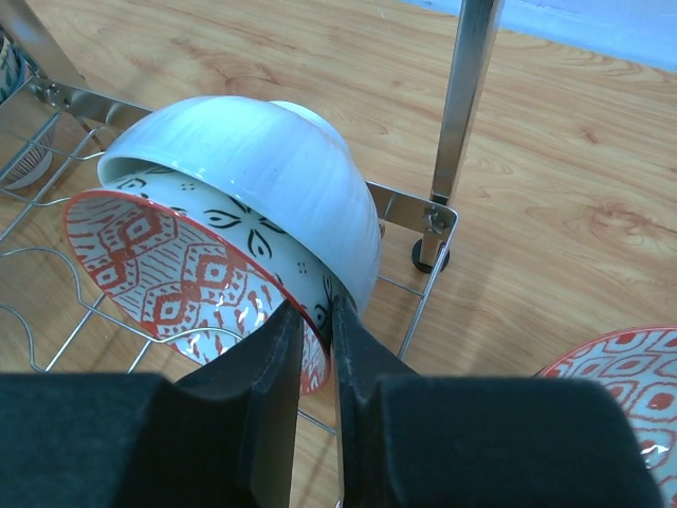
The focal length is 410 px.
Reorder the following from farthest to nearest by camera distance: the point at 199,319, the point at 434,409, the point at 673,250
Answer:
1. the point at 673,250
2. the point at 199,319
3. the point at 434,409

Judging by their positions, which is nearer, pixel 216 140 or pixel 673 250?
pixel 216 140

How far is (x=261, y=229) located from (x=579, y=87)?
31.2cm

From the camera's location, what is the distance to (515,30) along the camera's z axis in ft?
1.18

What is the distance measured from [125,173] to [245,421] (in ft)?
0.40

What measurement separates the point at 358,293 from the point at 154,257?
0.10 metres

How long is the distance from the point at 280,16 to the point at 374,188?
0.915 ft

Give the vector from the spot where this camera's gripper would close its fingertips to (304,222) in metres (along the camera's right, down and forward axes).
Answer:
(-0.003, -0.028, -0.025)

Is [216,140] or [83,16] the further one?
[83,16]

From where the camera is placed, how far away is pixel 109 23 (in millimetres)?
409

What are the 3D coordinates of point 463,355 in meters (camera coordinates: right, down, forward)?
(0.074, 0.060, 0.236)

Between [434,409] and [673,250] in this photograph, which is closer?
[434,409]

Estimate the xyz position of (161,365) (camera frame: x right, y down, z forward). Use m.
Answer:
(-0.106, 0.070, 0.249)

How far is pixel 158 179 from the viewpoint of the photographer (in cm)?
12.6

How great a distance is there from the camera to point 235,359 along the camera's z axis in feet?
0.29

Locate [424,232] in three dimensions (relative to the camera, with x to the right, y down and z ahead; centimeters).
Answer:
(4.4, -0.9, 20.2)

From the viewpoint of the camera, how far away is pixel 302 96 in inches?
13.35

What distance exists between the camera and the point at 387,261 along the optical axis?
10.47 inches

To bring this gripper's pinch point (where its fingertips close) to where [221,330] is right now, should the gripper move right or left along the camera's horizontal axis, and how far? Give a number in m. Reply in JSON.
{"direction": "left", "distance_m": 0.049}

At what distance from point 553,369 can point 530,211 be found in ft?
0.48

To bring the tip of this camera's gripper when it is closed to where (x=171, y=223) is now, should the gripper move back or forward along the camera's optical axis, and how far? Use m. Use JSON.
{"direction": "forward", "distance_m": 0.030}

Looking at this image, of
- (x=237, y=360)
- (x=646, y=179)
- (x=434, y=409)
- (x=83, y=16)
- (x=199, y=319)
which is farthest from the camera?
(x=83, y=16)

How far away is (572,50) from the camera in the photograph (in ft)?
1.10

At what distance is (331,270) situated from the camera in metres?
0.14

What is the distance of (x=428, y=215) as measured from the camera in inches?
7.84

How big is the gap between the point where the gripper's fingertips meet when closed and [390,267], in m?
0.12

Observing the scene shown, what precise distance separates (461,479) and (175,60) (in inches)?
16.69
